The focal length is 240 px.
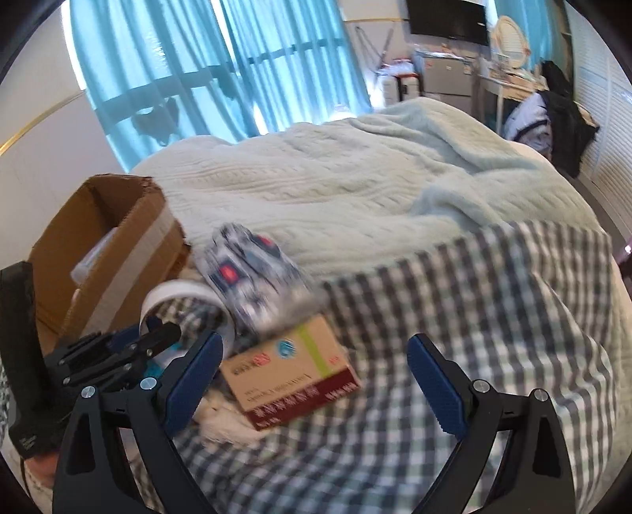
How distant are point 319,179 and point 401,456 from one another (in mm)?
405

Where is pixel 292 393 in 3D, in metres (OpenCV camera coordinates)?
(-0.020, 0.108, 0.183)

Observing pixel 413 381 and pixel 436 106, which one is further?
pixel 436 106

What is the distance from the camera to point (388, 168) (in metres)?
0.373

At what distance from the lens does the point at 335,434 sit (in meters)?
0.171

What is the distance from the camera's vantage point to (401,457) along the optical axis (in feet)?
0.412

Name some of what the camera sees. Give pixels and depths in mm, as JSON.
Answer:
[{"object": "medicine box", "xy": [290, 374], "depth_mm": 188}]

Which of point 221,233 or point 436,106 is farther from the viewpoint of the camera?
point 436,106

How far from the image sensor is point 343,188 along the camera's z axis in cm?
38.1

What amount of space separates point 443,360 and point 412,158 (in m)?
0.393

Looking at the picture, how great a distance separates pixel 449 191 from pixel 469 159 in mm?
146

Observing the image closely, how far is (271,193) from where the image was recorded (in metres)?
0.427

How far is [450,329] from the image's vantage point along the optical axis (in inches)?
7.26

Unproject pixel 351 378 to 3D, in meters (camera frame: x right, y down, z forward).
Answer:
(0.029, 0.093, 0.181)

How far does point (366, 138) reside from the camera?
0.460 m

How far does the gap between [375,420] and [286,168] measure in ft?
1.451

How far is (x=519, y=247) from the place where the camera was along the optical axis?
14.7cm

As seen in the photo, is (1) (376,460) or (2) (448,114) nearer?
(1) (376,460)
